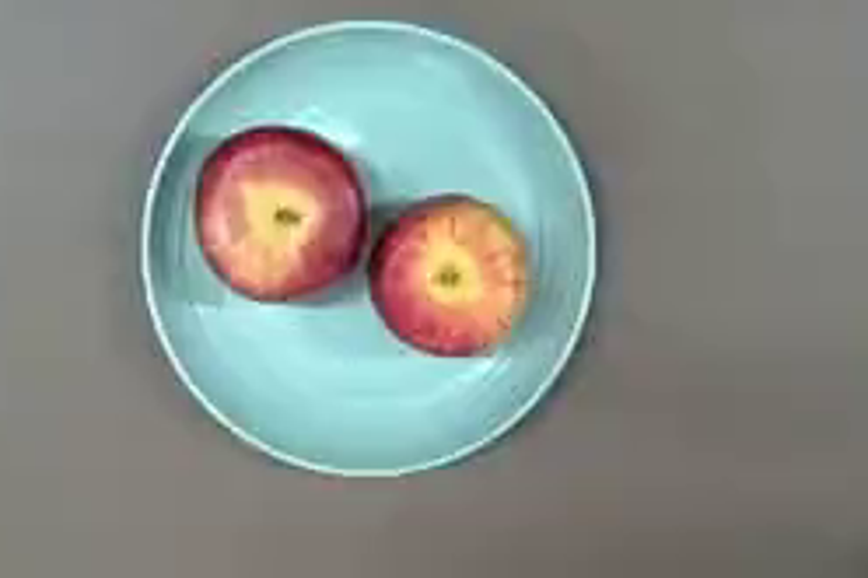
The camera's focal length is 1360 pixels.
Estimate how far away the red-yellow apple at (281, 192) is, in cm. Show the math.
Actual size ≈ 6.9 cm
Opposite edges: (281, 127), (281, 299)
Size in the image = 299 - 127 = 172 px
Distance = focal length × actual size / size in the image = 1360 × 6.9 / 172 = 54.6 cm
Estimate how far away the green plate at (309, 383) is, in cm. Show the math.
Actual size ≈ 19.9 cm
Opposite edges: (367, 22), (367, 474)
Size in the image = 474 - 22 = 452 px
Distance = focal length × actual size / size in the image = 1360 × 19.9 / 452 = 59.9 cm
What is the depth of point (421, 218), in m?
0.55
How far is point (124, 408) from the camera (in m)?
0.63
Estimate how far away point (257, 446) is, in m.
0.63
